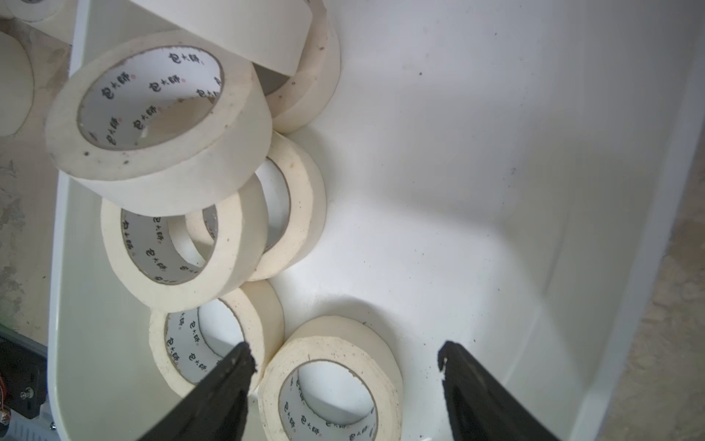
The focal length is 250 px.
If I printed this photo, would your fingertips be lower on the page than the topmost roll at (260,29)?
Yes.
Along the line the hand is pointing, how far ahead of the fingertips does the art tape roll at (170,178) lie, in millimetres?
56 mm forward.
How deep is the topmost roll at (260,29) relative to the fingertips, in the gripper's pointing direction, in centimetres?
Still 8.8 cm.
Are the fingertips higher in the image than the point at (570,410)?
Yes.
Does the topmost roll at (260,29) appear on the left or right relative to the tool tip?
I'd say left.
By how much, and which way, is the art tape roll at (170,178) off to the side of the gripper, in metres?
0.091 m left or so.
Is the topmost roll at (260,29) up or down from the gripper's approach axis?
You'd move up.
